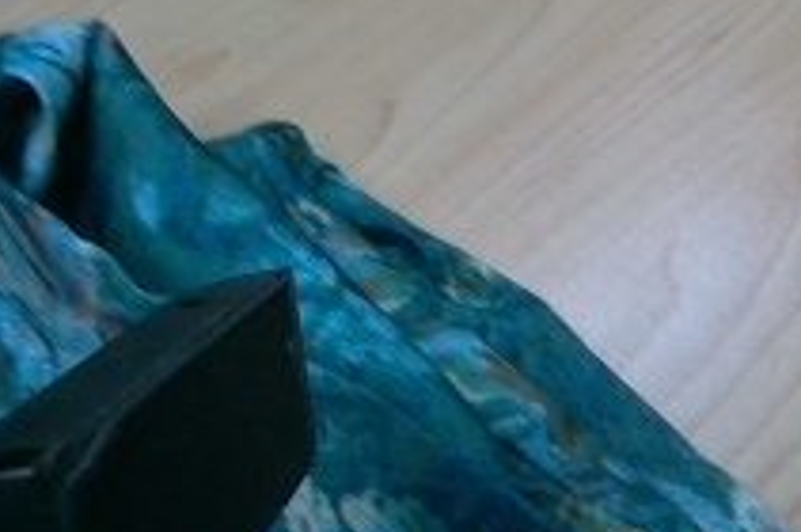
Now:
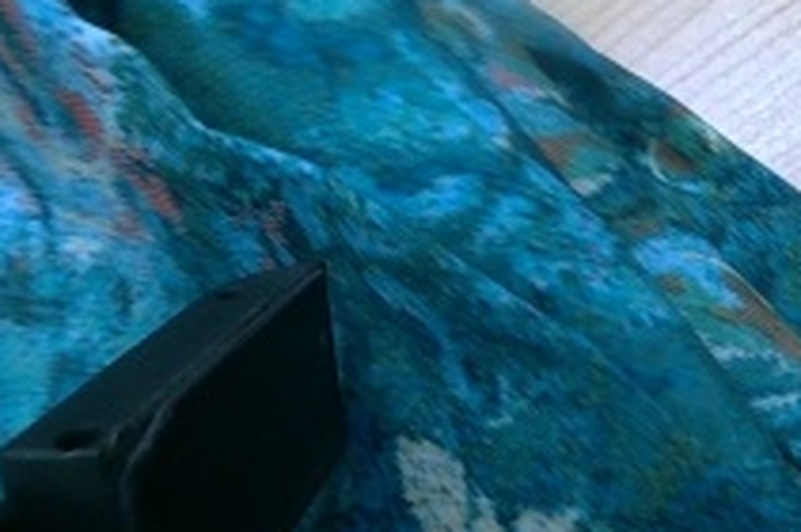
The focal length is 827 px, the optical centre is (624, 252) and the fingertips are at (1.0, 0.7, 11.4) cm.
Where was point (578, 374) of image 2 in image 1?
[366, 409]
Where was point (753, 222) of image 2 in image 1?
[506, 319]
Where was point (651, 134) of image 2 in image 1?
[448, 273]
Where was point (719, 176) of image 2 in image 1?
[491, 294]
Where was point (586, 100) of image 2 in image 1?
[407, 256]
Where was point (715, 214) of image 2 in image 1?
[483, 317]
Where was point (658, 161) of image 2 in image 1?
[455, 290]
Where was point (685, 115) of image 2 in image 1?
[466, 258]
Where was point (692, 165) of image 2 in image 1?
[474, 289]
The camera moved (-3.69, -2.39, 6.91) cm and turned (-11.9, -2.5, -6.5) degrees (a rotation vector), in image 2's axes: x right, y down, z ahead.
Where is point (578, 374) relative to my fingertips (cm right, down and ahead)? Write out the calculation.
Match in image 1: (366, 409)
Lens distortion: small
With the camera's turn undone = (366, 409) rotated by (11.9, 2.5, 6.5) degrees = (402, 208)
Parallax in x = 402 − 578 = -176 px
Pixels from centre = 402 − 624 = -222 px
Depth = (focal length × move right − pixels from centre × move ahead) / parallax = (827 × (-3.69) − (-222) × 6.91) / (-176) = (-3051.63 − (-1534.02)) / (-176) = -1517.61 / (-176) = 8.6 cm
Right of the camera = (x − centre x) × depth / focal length = (578 − 624) × 8.6 / 827 = -0.5 cm
Down from the camera = (y − centre y) × depth / focal length = (374 − 252) × 8.6 / 827 = 1.3 cm
Offset = (right, down, depth) − fingertips = (-0.5, 1.3, 8.6) − (1.0, 0.7, 11.4) = (-1.5, 0.6, -2.8) cm
Between the fingers? maybe
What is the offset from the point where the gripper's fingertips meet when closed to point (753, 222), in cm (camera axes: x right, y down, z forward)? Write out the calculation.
Match in image 1: (506, 319)
Lens distortion: small
With the camera's turn undone = (506, 319) rotated by (11.9, 2.5, 6.5) degrees = (545, 135)
Parallax in x = 545 − 753 = -208 px
Pixels from centre = 545 − 624 = -79 px
Depth = (focal length × move right − pixels from centre × move ahead) / parallax = (827 × (-3.69) − (-79) × 6.91) / (-208) = (-3051.63 − (-545.89)) / (-208) = -2505.74 / (-208) = 12.0 cm
Right of the camera = (x − centre x) × depth / focal length = (753 − 624) × 12.0 / 827 = 1.9 cm
Down from the camera = (y − centre y) × depth / focal length = (222 − 252) × 12.0 / 827 = -0.4 cm
Offset = (right, down, depth) − fingertips = (1.9, -0.4, 12.0) − (1.0, 0.7, 11.4) = (0.9, -1.1, 0.6) cm
Between the fingers? maybe
